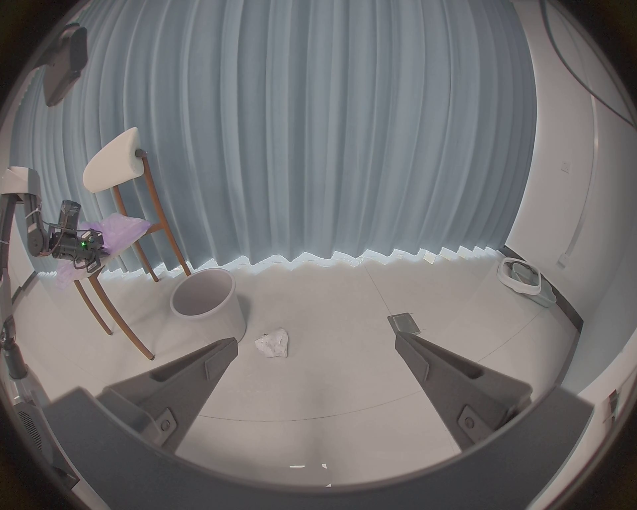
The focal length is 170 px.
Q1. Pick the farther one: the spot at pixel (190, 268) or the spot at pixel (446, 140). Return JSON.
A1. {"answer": "spot at pixel (190, 268)"}

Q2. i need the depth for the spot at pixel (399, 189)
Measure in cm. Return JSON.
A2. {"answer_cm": 81.9}

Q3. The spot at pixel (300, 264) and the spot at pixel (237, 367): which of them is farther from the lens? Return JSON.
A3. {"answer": "spot at pixel (300, 264)"}

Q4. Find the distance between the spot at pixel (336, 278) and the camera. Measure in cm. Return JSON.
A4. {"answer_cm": 90.0}

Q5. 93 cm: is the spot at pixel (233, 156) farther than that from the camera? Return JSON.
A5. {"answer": false}

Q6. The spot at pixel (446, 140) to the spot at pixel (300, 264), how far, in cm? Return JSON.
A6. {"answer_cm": 106.2}

